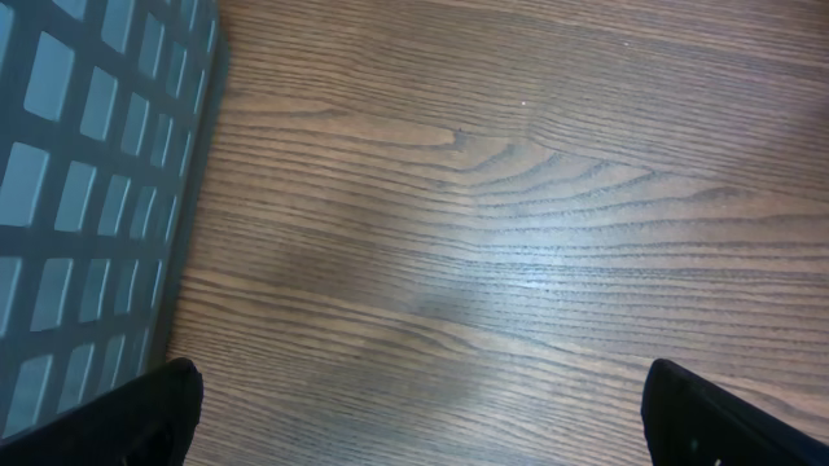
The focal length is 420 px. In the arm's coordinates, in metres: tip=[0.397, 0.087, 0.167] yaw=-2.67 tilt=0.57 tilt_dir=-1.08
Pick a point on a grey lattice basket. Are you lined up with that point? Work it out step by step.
Grey lattice basket: at (113, 66)
Spot straight below the gripper: (419, 319)
Gap right in the image ≈ -0.119 m
Gap up in the image ≈ 0.106 m
Image right, in the arm's axes = (cos(yaw), sin(yaw)) = (cos(-2.67), sin(-2.67)) = (-0.891, -0.454)
Image up, in the arm's axes = (-sin(yaw), cos(yaw)) = (0.454, -0.891)
Move = gap right × image right + gap up × image up = -0.119 × (-0.891, -0.454) + 0.106 × (0.454, -0.891) = (0.154, -0.040) m
Target = tip + move = (0.397, 0.087) + (0.154, -0.040) = (0.551, 0.047) m
Length of the move = √(0.154² + (-0.040)²) = 0.159 m
Lined up (within 0.02 m)? 0.159 ≥ 0.02, so no
